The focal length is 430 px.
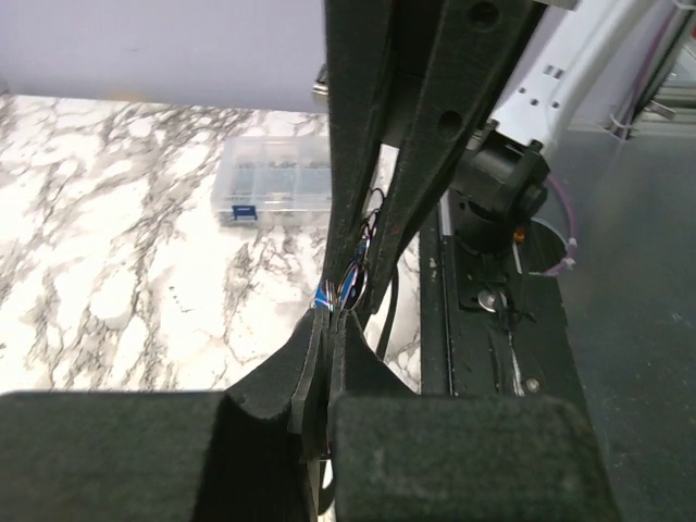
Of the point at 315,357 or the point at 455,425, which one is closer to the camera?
the point at 455,425

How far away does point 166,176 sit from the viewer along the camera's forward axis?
1.930 feet

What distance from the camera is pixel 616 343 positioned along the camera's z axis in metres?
0.435

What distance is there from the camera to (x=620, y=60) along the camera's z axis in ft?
2.023

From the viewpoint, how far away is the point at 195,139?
64.6 cm

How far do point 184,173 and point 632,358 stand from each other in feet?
1.928

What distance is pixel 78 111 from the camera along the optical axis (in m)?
0.690

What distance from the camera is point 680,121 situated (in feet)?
2.300

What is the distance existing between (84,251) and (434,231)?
42.3 centimetres

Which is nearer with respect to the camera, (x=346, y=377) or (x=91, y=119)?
(x=346, y=377)

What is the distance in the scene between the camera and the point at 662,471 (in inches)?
14.09

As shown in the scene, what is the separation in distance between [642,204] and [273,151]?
0.501m

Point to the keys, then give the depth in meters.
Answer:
(346, 285), 0.168 meters

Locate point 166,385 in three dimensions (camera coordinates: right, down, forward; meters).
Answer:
(-0.174, 0.112, 0.398)

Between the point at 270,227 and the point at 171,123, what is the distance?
294 millimetres

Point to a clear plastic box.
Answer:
(273,179)

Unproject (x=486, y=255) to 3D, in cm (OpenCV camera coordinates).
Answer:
(15.6, -1.3, 49.3)

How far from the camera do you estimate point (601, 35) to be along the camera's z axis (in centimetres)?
36.3

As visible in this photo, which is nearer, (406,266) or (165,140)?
(406,266)
